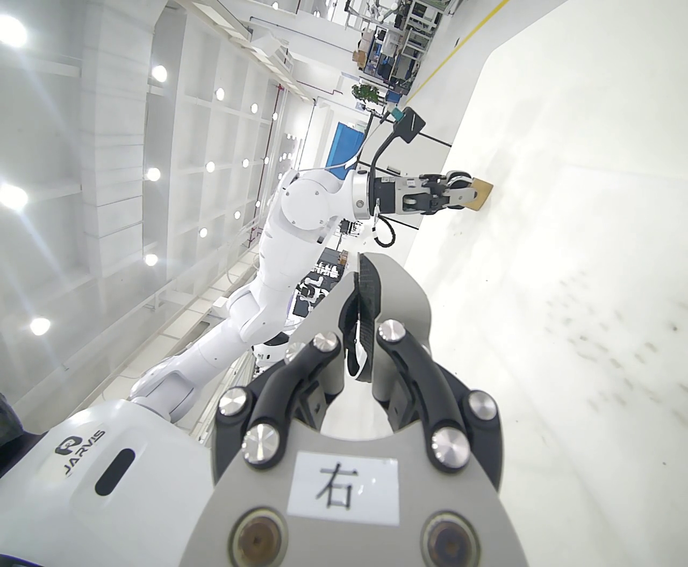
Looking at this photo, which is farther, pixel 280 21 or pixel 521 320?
pixel 280 21

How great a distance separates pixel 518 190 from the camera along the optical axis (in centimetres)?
32.0

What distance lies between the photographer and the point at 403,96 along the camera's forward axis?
583.8 centimetres

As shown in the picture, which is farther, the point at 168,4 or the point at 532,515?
the point at 168,4

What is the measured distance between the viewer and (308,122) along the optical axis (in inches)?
245.48

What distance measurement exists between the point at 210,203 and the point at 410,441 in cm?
585.2

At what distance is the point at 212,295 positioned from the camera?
5558 mm

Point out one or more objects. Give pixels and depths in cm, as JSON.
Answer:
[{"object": "padlock", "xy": [479, 193], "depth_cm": 38.7}]

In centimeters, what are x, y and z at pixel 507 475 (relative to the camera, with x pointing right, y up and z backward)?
(14.4, -19.1, -22.4)

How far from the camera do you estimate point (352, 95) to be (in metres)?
6.025

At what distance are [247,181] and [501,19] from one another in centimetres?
535.9

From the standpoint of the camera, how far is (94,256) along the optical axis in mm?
3032

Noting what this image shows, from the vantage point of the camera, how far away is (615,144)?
20.3 centimetres

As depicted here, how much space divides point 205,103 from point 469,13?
419.9 cm

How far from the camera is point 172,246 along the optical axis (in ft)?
14.108

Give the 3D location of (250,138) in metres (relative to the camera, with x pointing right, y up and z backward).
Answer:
(-2.241, 2.965, -5.635)

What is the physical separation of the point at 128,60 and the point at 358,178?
13.385 ft

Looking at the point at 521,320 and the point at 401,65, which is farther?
the point at 401,65
